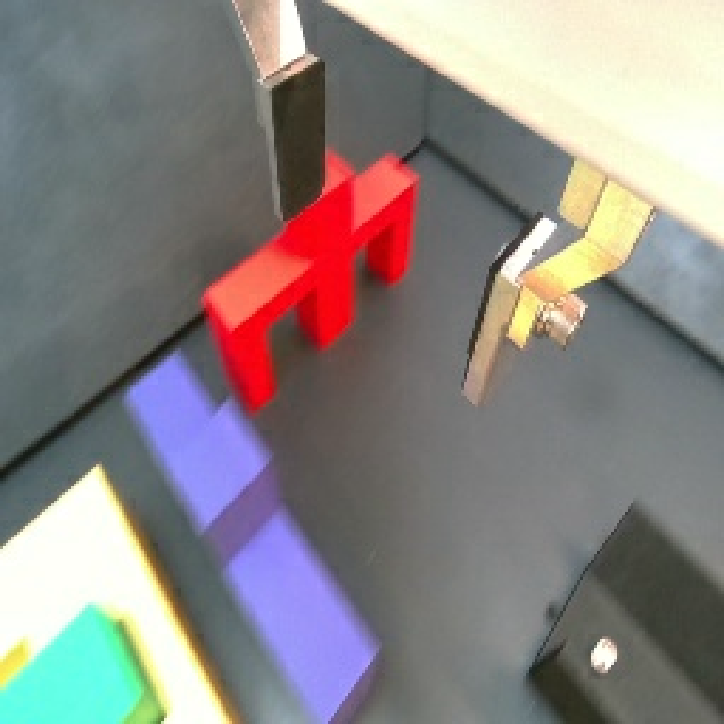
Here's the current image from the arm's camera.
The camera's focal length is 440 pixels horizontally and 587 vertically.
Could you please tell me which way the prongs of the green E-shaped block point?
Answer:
The E-shaped block is red, and its prongs point downward.
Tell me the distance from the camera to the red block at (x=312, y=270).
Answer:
10.8 inches
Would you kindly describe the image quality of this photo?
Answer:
The photo is well lit but somewhat soft and grainy, with an overexposed pale area in the lower left.
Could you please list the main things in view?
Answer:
Coloured blocks, gripper fingers, a pale board-like piece, a black fixture, dark walls and floor.
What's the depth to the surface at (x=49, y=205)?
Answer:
10.9 inches
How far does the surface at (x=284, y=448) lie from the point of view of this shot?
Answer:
11.4 inches
